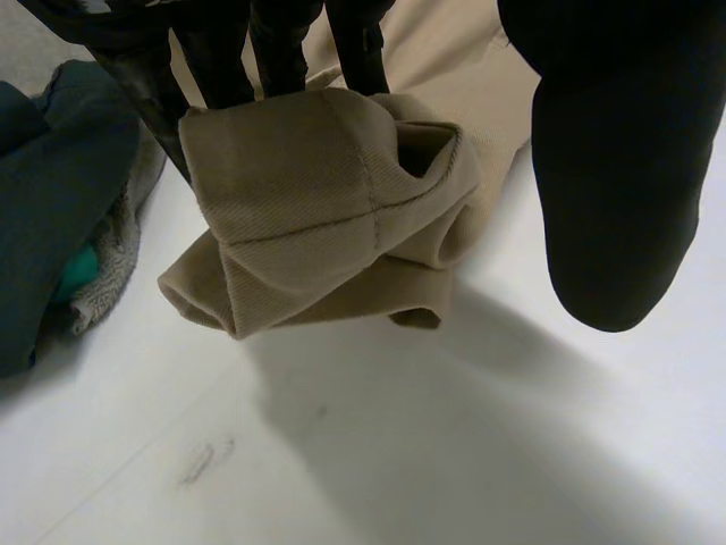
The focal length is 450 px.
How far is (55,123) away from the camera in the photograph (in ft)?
0.91

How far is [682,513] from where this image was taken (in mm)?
165

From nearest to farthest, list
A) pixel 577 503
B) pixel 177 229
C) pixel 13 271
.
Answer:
pixel 577 503 < pixel 13 271 < pixel 177 229

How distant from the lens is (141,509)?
0.21m

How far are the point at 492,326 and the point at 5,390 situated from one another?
28.3 centimetres

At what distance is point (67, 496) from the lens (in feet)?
0.72

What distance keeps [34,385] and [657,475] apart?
320mm

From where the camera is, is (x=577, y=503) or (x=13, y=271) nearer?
(x=577, y=503)

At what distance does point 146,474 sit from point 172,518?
0.090 feet

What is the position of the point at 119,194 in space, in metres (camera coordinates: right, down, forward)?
(-0.170, -0.057, 0.307)

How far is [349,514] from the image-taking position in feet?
0.62

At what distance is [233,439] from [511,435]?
131 millimetres

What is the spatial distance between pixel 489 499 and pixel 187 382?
0.531ft

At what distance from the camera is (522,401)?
0.20 m

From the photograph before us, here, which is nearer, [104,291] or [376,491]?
[376,491]

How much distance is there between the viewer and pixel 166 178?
35.1cm

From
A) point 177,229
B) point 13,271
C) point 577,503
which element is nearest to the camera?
point 577,503

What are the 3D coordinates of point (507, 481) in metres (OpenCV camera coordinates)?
(0.059, 0.085, 0.182)

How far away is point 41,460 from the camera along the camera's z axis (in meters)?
0.23

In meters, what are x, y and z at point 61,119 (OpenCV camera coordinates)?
(-0.192, -0.099, 0.280)

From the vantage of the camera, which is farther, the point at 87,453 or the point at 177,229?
the point at 177,229

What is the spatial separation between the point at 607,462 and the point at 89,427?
25.3 centimetres

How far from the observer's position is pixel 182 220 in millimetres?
317
